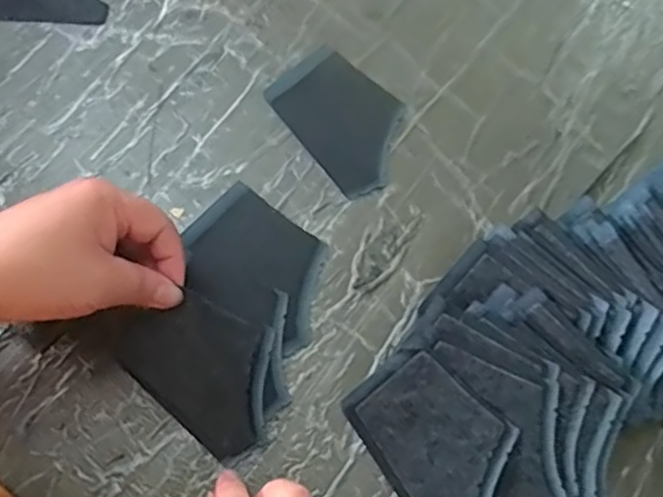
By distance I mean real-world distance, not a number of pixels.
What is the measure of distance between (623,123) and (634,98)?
0.075 ft

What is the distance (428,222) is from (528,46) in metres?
0.157

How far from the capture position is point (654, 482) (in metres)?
0.378

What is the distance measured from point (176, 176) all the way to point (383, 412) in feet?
0.664

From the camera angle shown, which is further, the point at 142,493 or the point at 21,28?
the point at 21,28

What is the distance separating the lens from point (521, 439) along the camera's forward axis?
0.358 m

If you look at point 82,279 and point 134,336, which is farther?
point 134,336

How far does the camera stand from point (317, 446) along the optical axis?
0.373 m

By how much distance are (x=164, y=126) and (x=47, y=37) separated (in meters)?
0.112

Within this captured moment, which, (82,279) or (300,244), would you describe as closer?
(82,279)

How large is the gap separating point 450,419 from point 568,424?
63mm

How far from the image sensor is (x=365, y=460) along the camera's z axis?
37.2 centimetres

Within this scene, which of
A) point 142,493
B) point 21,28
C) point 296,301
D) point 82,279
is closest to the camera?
point 82,279

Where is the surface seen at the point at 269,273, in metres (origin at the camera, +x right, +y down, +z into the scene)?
(-0.040, 0.016, 0.403)

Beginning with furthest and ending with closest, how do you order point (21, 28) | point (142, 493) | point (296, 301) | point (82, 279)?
1. point (21, 28)
2. point (296, 301)
3. point (142, 493)
4. point (82, 279)

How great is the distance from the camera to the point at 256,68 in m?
0.452

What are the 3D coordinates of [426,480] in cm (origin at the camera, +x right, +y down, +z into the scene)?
(5.3, 13.0, 36.2)

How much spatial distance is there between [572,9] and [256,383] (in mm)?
354

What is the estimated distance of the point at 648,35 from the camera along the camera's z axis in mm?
473

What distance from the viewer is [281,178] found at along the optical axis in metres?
0.426

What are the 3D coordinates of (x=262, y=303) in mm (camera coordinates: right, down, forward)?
(-43, 34, 396)

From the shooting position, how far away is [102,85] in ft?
1.433

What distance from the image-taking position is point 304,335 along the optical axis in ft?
1.277
